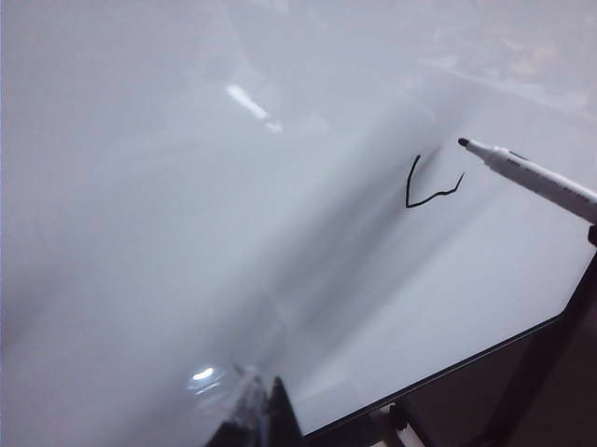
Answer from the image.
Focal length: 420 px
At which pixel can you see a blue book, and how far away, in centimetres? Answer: I can't spot any blue book.
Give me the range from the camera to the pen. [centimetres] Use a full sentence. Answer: The distance between the camera and the pen comes out to 23.9 cm.
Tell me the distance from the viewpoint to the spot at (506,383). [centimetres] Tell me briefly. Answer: The spot at (506,383) sits 78.1 cm from the camera.
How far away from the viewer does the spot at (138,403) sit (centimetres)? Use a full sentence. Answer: Relative to the camera, the spot at (138,403) sits at a depth of 29.6 cm.
